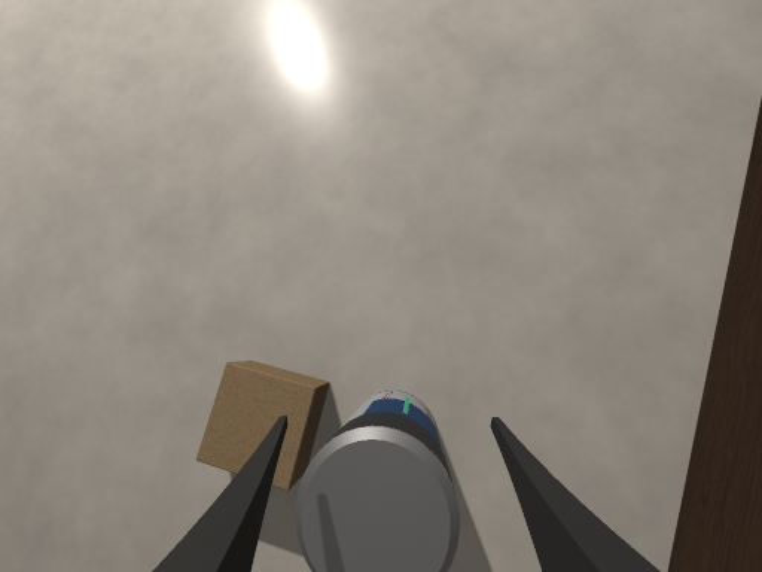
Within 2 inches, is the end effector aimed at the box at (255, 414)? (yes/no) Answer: No
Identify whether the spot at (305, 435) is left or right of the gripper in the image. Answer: Left
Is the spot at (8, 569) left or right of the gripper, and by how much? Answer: Left 11.7 inches
